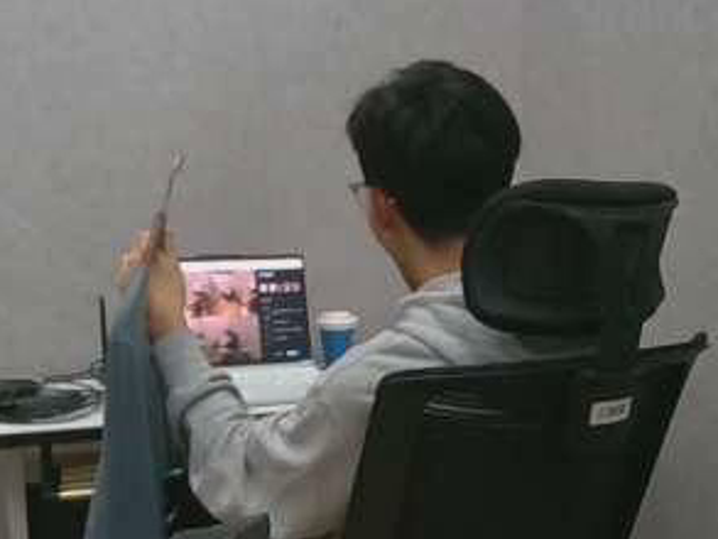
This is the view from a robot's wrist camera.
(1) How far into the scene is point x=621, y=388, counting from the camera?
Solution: 0.99 meters
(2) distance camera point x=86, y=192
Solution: 2.12 meters
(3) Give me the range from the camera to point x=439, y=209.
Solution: 1.10 meters
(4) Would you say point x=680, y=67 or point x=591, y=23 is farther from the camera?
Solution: Point x=591, y=23
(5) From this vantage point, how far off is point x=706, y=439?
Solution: 1.66 meters
